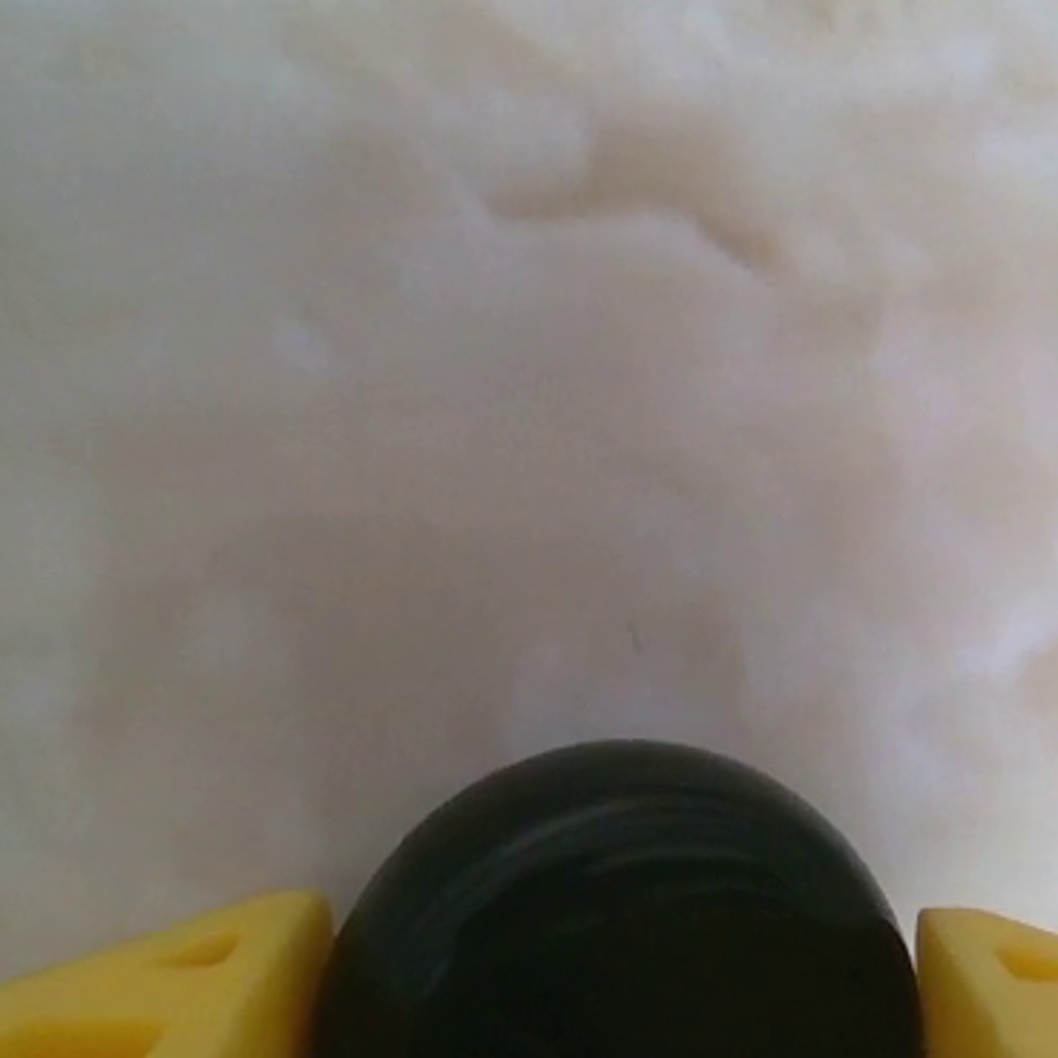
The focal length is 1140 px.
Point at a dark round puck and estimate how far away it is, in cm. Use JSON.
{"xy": [622, 1001], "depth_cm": 7.7}
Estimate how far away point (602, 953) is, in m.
0.08
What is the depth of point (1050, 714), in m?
0.11
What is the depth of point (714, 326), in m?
0.11
